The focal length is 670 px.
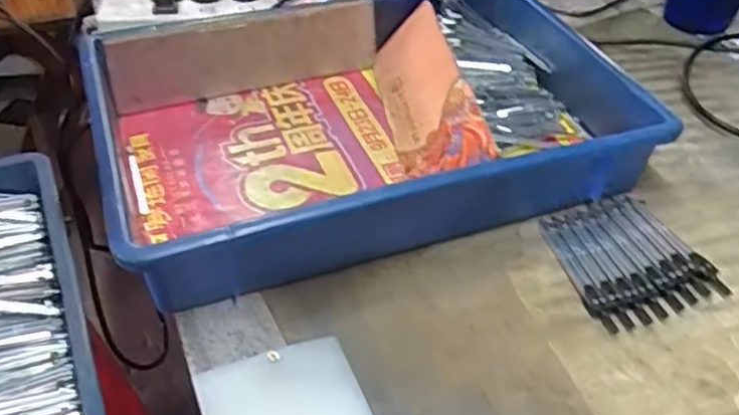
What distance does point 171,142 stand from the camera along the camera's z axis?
577 millimetres

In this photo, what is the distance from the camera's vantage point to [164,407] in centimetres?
107.9

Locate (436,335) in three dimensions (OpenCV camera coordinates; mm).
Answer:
(45, 85, 445)

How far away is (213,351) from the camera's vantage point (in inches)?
16.93

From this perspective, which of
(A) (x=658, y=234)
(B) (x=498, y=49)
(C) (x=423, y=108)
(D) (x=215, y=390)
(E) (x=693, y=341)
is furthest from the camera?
(B) (x=498, y=49)

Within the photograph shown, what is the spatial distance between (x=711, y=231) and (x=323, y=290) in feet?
1.025

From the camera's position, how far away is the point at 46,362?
58.1 cm

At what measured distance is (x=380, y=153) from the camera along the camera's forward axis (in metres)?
0.579

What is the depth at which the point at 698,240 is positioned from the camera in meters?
0.521

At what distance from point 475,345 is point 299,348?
11.6cm

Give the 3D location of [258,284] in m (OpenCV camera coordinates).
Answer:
(-0.076, 0.053, 0.464)

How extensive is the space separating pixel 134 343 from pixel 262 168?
72.1cm

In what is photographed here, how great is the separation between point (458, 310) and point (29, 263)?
16.79 inches

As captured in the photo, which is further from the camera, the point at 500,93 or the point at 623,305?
the point at 500,93

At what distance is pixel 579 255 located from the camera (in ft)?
1.645

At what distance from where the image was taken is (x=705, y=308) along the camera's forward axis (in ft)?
1.542

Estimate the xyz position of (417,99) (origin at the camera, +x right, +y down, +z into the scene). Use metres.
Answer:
(0.042, -0.093, 0.579)

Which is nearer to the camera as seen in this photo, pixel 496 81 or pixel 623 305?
pixel 623 305

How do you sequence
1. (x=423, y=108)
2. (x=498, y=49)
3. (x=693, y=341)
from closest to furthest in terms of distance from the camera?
(x=693, y=341), (x=423, y=108), (x=498, y=49)

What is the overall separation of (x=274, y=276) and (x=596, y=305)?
0.225 meters

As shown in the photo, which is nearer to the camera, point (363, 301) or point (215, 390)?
point (215, 390)

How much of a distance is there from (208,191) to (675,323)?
35.9 centimetres

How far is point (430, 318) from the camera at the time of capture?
1.489ft
